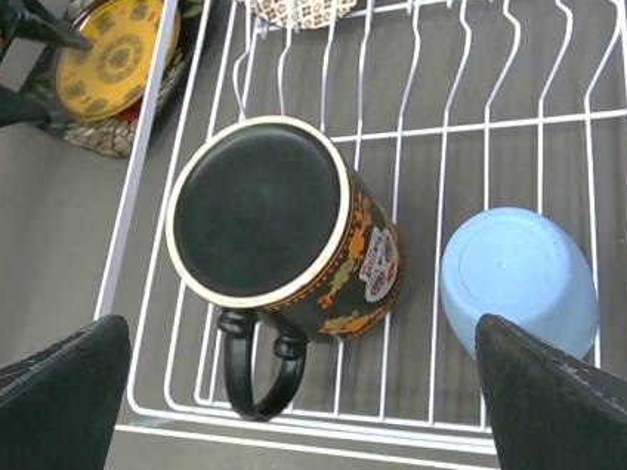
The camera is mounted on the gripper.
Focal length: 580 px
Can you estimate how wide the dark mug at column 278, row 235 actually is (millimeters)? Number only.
95
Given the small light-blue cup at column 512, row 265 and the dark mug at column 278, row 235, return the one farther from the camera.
dark mug
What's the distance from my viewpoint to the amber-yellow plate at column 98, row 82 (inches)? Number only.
22.2
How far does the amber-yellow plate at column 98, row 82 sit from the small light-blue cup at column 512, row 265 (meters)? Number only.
0.469
